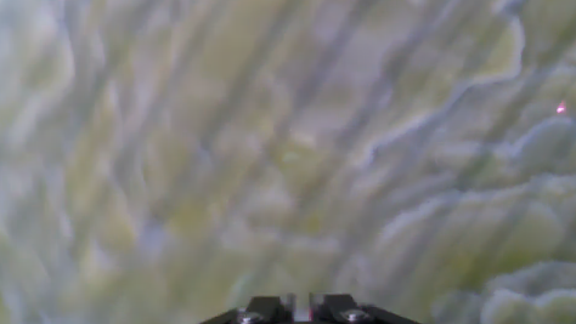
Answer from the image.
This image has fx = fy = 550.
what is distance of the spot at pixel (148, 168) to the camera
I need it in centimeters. 38.7 cm
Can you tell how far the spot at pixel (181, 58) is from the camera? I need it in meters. 0.378 m
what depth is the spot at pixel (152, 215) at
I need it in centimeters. 39.0 cm
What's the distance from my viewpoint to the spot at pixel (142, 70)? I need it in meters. 0.380 m
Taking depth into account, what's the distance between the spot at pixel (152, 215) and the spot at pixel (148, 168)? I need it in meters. 0.033 m
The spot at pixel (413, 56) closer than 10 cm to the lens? No
